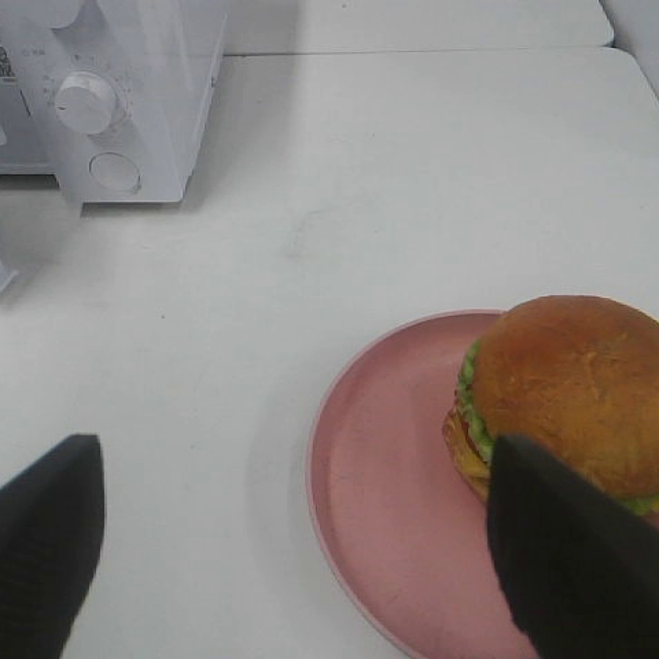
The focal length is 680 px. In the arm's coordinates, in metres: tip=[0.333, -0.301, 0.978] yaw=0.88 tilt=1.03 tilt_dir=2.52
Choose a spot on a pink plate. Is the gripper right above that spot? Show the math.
Pink plate: pixel (387, 482)
Spot straight below the gripper: below the image
Offset right in the image: about 0.026 m
Offset up in the image: about 0.103 m
Image right, in the arm's axes = (cos(yaw), sin(yaw)) = (cos(0.88), sin(0.88)) = (0.637, 0.771)
Image up, in the arm's axes = (-sin(yaw), cos(yaw)) = (-0.771, 0.637)
Move = offset right * image right + offset up * image up = 0.026 * (0.637, 0.771) + 0.103 * (-0.771, 0.637) = (-0.063, 0.086) m
New position = tip + move = (0.333, -0.301) + (-0.063, 0.086) = (0.270, -0.215) m
Length of the move = sqrt((-0.063)^2 + 0.086^2) = 0.107 m
Lined up (within 0.02 m)? 0.107 >= 0.02, so no
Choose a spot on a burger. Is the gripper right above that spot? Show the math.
Burger: pixel (581, 398)
Spot straight below the gripper: below the image
Offset right in the image: about 0.106 m
Offset up in the image: about 0.097 m
Image right, in the arm's axes = (cos(yaw), sin(yaw)) = (cos(0.88), sin(0.88)) = (0.637, 0.771)
Image up, in the arm's axes = (-sin(yaw), cos(yaw)) = (-0.771, 0.637)
Move = offset right * image right + offset up * image up = 0.106 * (0.637, 0.771) + 0.097 * (-0.771, 0.637) = (-0.007, 0.144) m
New position = tip + move = (0.333, -0.301) + (-0.007, 0.144) = (0.326, -0.157) m
Length of the move = sqrt((-0.007)^2 + 0.144^2) = 0.144 m
Lined up (within 0.02 m)? 0.144 >= 0.02, so no
